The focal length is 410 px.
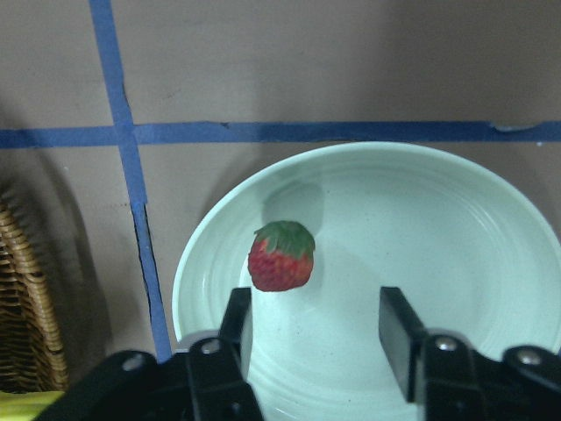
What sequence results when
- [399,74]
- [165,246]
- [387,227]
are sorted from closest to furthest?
[399,74], [387,227], [165,246]

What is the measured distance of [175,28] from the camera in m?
0.180

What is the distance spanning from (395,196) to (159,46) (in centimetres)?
12.8

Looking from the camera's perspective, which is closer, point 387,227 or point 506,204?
point 506,204

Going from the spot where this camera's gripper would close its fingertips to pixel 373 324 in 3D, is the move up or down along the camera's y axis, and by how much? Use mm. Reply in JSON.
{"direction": "down", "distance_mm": 26}

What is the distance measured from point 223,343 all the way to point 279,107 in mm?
116

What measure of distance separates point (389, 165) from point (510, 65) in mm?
67

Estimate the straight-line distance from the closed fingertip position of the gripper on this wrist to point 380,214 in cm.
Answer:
6.5

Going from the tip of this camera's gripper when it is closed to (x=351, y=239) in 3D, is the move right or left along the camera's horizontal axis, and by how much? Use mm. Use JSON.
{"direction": "right", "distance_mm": 21}

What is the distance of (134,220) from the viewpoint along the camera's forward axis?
221 mm

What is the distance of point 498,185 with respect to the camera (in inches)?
6.86

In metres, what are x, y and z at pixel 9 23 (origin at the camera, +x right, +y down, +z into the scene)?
(-0.126, -0.084, 0.184)

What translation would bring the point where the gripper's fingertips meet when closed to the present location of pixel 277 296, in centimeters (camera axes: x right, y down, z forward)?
(-1.7, 1.0, 6.6)

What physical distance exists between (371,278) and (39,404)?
0.165 meters

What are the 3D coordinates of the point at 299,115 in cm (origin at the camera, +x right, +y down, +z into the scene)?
(0.5, -4.4, 19.1)

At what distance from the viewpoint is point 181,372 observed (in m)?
0.100

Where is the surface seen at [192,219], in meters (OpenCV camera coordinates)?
(-0.051, 0.006, 0.218)

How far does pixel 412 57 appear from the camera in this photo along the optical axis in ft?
0.584

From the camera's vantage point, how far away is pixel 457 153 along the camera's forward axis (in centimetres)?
19.4

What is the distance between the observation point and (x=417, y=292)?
0.219 meters

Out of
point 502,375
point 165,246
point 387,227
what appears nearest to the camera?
point 502,375

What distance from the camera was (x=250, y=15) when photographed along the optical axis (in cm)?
17.6

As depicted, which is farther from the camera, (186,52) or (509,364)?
(186,52)

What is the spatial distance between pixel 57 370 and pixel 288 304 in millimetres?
128

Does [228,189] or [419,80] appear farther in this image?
[228,189]

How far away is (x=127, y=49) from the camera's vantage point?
0.185m

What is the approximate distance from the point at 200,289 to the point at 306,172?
0.280 feet
